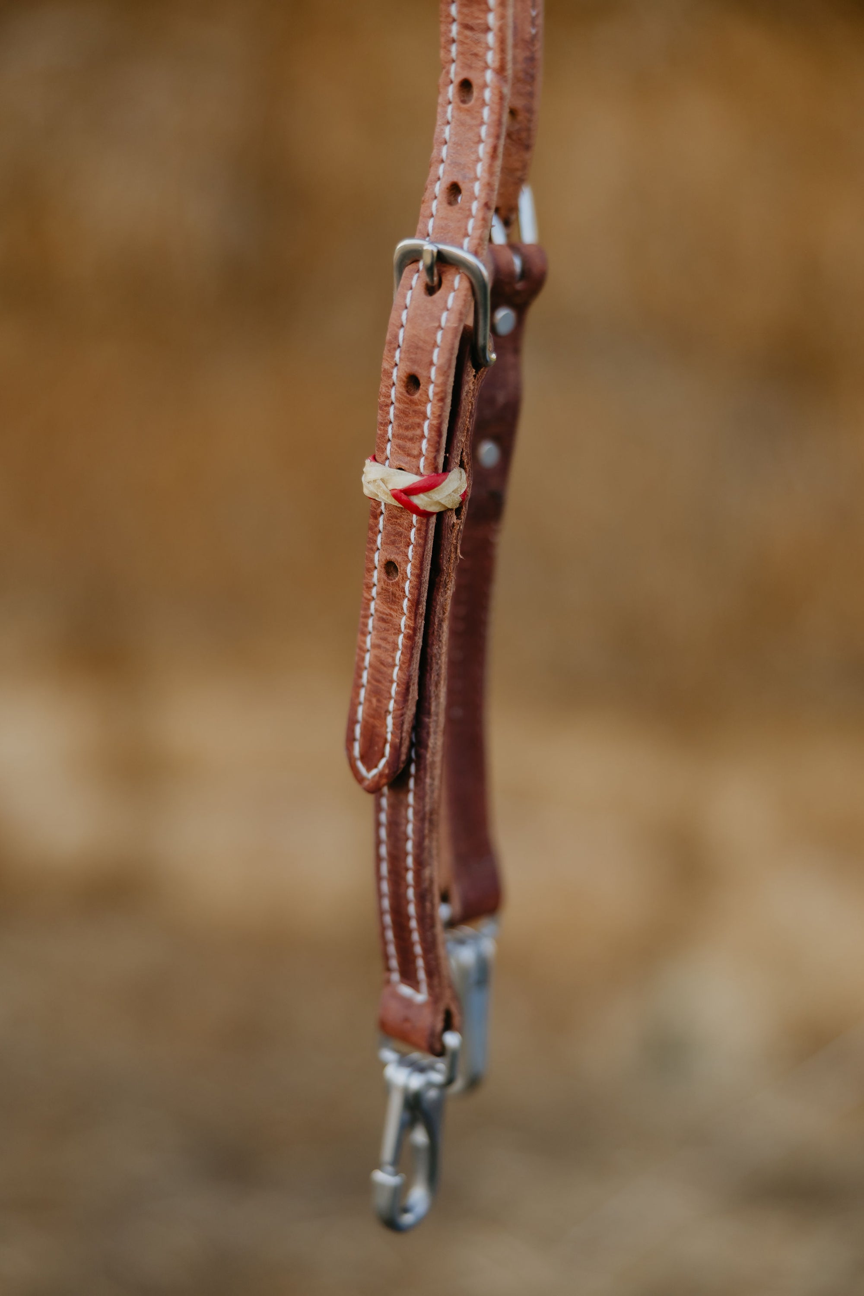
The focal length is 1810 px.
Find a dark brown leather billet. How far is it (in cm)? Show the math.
Position in the image: (473, 608)
Endpoints: (457, 919), (509, 250)
Span in the image = sqrt((509 - 457)**2 + (919 - 250)**2) = 671 px
True span ~ 21.3 cm
Distance from the camera = focal length * true span / span in the image = 1810 * 21.3 / 671 = 57.5 cm
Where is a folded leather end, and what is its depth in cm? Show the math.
Position in the image: (416, 1019)
Endpoints: (380, 1006), (457, 1029)
Span in the image = sqrt((457 - 380)**2 + (1029 - 1006)**2) = 80 px
True span ~ 2.4 cm
Distance from the camera = focal length * true span / span in the image = 1810 * 2.4 / 80 = 54.3 cm
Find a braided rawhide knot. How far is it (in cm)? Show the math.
Position in the image: (415, 487)
Endpoints: (363, 481), (465, 495)
Span in the image = sqrt((465 - 363)**2 + (495 - 481)**2) = 103 px
True span ~ 2.7 cm
Distance from the camera = focal length * true span / span in the image = 1810 * 2.7 / 103 = 47.4 cm
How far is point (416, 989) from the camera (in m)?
0.535
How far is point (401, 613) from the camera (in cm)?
48.7
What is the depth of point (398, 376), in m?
0.472
